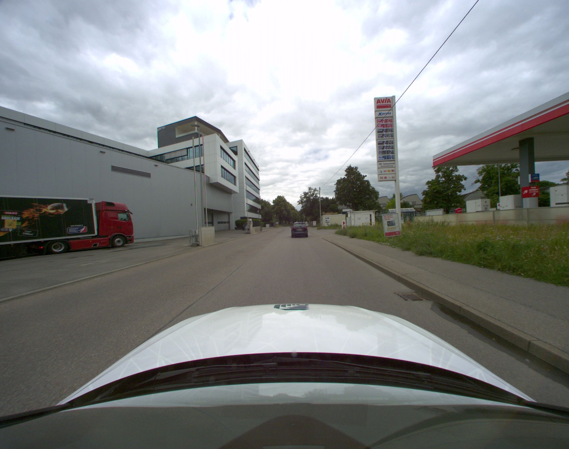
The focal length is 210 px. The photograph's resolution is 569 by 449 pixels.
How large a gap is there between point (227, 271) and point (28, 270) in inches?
332

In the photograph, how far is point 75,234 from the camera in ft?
51.0

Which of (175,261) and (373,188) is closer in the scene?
(175,261)

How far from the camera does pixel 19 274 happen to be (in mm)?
7675

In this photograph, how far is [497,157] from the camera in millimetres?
14698

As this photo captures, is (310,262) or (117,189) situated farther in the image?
(117,189)

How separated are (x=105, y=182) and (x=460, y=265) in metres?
27.6

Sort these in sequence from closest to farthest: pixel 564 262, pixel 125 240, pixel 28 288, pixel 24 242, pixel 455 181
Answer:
pixel 564 262
pixel 28 288
pixel 24 242
pixel 125 240
pixel 455 181

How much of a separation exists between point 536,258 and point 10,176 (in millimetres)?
28197

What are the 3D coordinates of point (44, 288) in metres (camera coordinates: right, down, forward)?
(-6.30, 1.67, 5.49)

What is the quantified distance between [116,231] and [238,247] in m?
11.9

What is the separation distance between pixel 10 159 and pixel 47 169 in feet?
6.31

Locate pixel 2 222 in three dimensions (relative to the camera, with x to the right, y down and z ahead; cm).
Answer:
(-1684, -2, 1256)

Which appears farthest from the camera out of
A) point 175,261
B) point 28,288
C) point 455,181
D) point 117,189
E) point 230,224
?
point 455,181

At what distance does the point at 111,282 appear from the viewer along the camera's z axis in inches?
239

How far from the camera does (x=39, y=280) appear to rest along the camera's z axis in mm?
6394

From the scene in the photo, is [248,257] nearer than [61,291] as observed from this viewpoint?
No

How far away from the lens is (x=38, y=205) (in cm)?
1395

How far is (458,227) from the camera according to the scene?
36.1 feet

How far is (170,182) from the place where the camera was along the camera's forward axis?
27.4 metres

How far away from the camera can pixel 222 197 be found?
4159cm

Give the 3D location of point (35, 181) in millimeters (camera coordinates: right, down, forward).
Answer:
(-19670, -3193, 16530)

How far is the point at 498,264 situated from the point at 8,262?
68.6 ft
